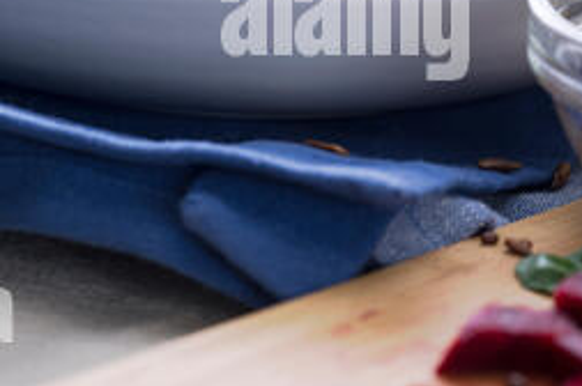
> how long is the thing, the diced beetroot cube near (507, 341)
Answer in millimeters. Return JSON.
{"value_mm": 25}
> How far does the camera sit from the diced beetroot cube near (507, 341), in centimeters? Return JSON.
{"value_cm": 41.3}
